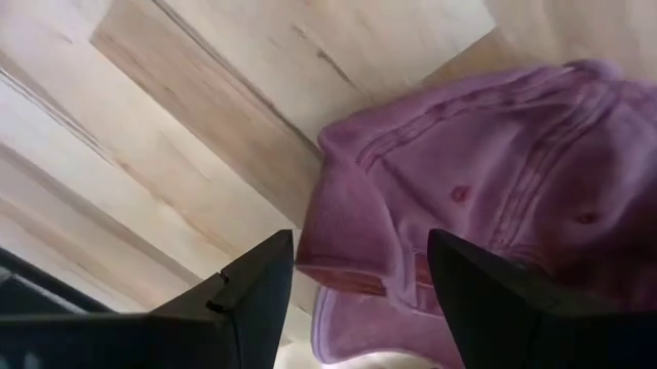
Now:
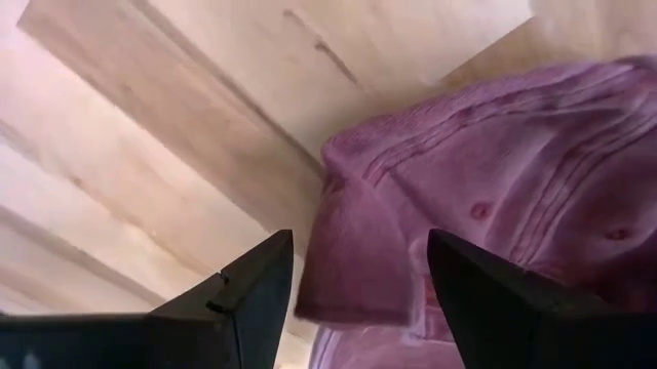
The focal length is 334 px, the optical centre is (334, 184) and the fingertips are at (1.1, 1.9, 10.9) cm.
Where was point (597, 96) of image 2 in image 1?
[545, 93]
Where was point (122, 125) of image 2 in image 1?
[163, 120]
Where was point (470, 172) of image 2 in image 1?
[449, 160]
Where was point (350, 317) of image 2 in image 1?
[343, 274]
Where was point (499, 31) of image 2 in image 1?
[468, 40]
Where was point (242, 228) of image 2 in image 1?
[256, 206]
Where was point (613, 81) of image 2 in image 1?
[556, 80]
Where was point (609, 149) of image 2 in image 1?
[567, 139]
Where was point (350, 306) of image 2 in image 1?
[340, 265]
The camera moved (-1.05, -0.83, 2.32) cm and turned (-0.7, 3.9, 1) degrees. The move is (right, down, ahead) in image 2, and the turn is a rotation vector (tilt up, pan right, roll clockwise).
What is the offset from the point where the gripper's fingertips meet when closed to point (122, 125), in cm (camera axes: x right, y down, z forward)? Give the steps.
In image 1: (163, 120)
Lens distortion: small
Without the rotation = (163, 120) rotated by (0.7, -3.9, -1) degrees = (132, 117)
Parallax in x = 132 - 122 = 10 px
Pixels from centre = 132 - 334 = -202 px
Depth = (focal length · move right - pixels from centre · move ahead) / parallax = (334 · (-1.05) - (-202) · 2.32) / 10 = (-350.7 - (-468.64)) / 10 = 117.94 / 10 = 11.8 cm
Right of the camera = (x - centre x) · depth / focal length = (122 - 334) · 11.8 / 334 = -7.5 cm
Down from the camera = (y - centre y) · depth / focal length = (125 - 184) · 11.8 / 334 = -2.1 cm
From the fingertips = (right, down, depth) - fingertips = (-7.5, -2.1, 11.8) - (1.1, 1.9, 10.9) = (-8.6, -4.0, 0.9) cm
If I closed now, would that point be between the fingertips? no
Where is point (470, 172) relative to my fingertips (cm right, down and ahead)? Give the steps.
In image 1: (449, 160)
Lens distortion: small
Without the rotation = (449, 160) rotated by (0.7, -3.9, -1) degrees = (424, 155)
Parallax in x = 424 - 470 = -46 px
Pixels from centre = 424 - 334 = 90 px
Depth = (focal length · move right - pixels from centre · move ahead) / parallax = (334 · (-1.05) - 90 · 2.32) / (-46) = (-350.7 - 208.8) / (-46) = -559.5 / (-46) = 12.2 cm
Right of the camera = (x - centre x) · depth / focal length = (470 - 334) · 12.2 / 334 = 5.0 cm
Down from the camera = (y - centre y) · depth / focal length = (172 - 184) · 12.2 / 334 = -0.4 cm
From the fingertips = (right, down, depth) - fingertips = (5.0, -0.4, 12.2) - (1.1, 1.9, 10.9) = (3.9, -2.3, 1.3) cm
If I closed now, would that point be between the fingertips? no
